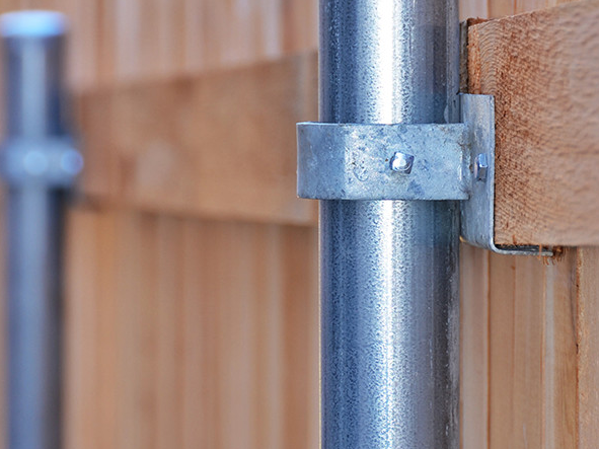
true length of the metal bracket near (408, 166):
12 cm
